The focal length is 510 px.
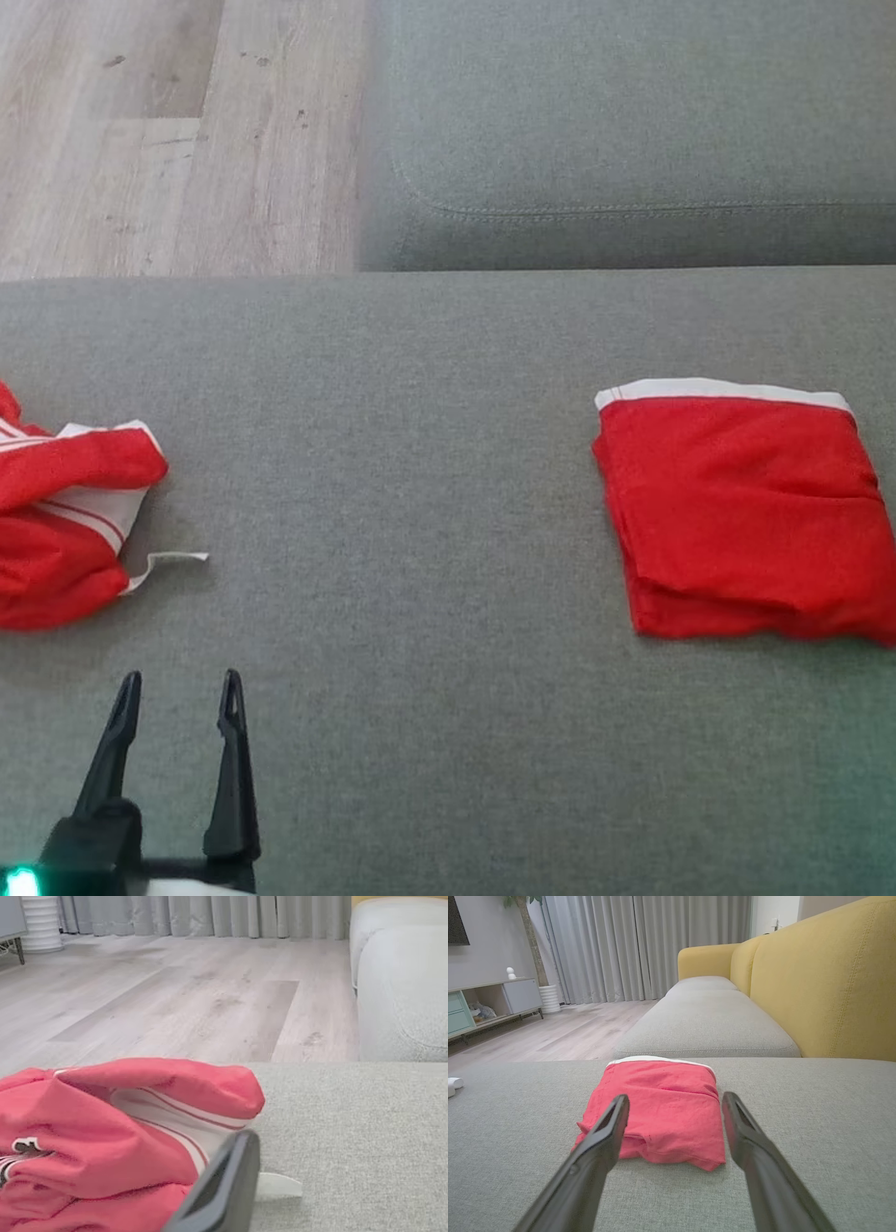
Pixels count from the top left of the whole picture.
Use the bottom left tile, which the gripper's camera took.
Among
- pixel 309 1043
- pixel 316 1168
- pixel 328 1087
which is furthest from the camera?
pixel 309 1043

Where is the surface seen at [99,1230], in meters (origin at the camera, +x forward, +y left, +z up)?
(0.244, 0.055, -0.075)

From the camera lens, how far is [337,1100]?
0.385 meters

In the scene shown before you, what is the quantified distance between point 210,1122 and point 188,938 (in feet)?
12.081

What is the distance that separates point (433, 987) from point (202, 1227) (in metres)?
0.815

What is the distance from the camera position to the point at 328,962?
2915mm

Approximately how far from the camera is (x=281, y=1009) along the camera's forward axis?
2039mm

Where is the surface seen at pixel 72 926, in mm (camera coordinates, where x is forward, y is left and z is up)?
(4095, 1040, 970)

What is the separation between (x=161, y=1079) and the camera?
0.278m

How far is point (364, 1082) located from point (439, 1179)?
0.514ft

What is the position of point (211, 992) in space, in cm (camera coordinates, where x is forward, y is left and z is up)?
(234.5, 4.3, 31.1)

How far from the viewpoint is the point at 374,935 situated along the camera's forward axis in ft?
5.104

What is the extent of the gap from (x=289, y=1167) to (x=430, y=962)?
0.815 meters

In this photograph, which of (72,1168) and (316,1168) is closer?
(72,1168)

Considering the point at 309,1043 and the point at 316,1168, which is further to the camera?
the point at 309,1043

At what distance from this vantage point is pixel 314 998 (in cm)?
217.0

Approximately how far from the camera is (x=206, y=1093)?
0.946 feet

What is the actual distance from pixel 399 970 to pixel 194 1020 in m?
1.073

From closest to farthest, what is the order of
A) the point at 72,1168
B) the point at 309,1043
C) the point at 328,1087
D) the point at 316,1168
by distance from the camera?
the point at 72,1168, the point at 316,1168, the point at 328,1087, the point at 309,1043

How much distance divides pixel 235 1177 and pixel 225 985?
239.1 centimetres

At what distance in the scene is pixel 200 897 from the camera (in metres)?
3.843

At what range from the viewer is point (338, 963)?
284.9cm
